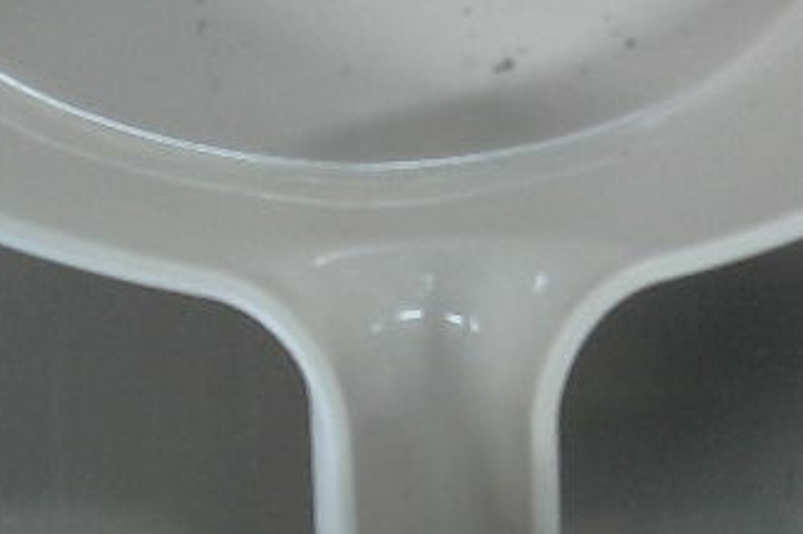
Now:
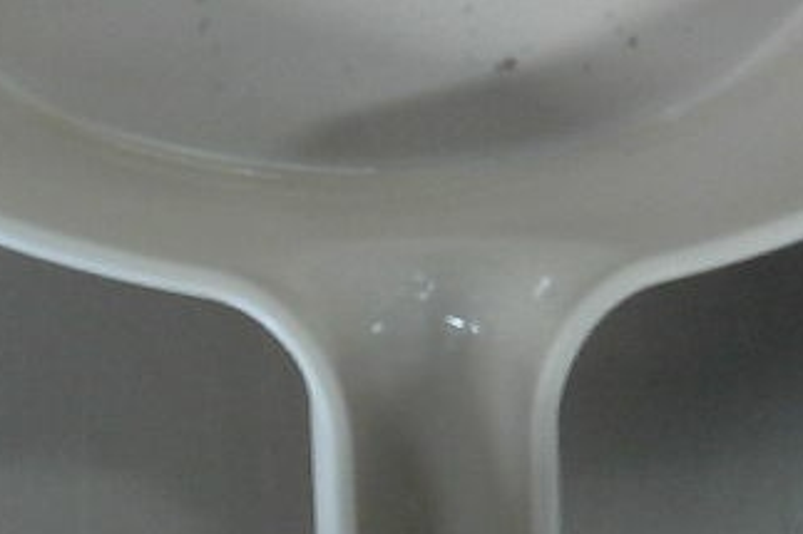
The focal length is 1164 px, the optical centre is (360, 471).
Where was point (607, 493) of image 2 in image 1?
[606, 428]
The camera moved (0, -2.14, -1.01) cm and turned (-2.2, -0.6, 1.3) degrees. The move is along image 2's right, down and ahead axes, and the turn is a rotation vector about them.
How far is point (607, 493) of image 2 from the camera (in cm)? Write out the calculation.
Match in image 1: (606, 428)
Lens distortion: small
Corrected for the turn = (606, 428) rotated by (2.2, 0.6, -1.3) degrees = (618, 377)
Disparity in y = 377 − 493 = -116 px
Pixels from centre = 377 − 471 = -94 px
Depth = (focal length × move down − pixels from centre × move ahead) ÷ disparity = (1164 × (-2.14) − (-94) × (-1.01)) ÷ (-116) = (-2490.96 − 94.94) ÷ (-116) = -2585.9 ÷ (-116) = 22.3 cm
